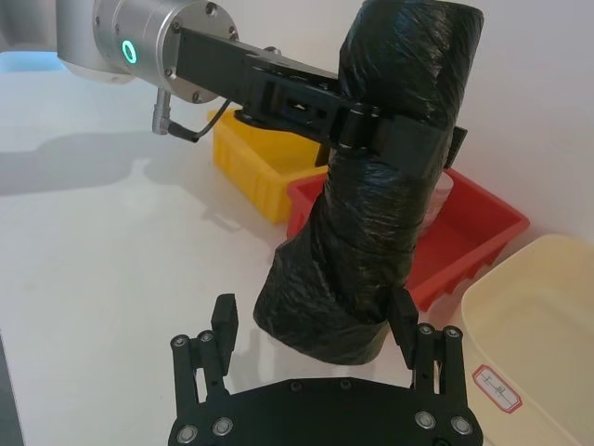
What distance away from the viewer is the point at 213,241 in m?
0.398

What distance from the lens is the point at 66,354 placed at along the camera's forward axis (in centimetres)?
28.2

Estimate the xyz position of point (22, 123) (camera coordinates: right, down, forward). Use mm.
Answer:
(-372, -134, 486)

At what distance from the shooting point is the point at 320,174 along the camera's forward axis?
409 millimetres

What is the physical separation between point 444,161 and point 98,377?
0.284 meters

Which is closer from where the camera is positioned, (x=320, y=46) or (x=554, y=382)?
(x=554, y=382)

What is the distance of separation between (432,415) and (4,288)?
0.362 meters

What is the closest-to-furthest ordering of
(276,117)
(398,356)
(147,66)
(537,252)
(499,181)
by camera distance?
(276,117), (147,66), (398,356), (537,252), (499,181)

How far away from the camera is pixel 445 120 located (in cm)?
12.8

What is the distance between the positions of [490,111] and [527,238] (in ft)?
0.524

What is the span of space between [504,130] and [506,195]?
0.260 ft

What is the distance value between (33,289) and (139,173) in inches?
7.43

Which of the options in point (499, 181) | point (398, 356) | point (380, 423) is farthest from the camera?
point (499, 181)

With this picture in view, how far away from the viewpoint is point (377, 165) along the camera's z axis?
13.9cm

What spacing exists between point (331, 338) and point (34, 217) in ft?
1.179

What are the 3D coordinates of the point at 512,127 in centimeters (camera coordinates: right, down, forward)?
(25.0, -11.1, 42.1)

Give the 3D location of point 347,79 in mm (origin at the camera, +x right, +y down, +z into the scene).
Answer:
(19, -55, 139)

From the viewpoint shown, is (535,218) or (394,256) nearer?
(394,256)

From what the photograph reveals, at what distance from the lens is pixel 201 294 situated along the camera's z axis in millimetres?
347

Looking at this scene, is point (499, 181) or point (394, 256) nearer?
point (394, 256)

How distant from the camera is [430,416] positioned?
0.101m

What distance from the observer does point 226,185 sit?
18.54 inches

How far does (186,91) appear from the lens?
8.16 inches
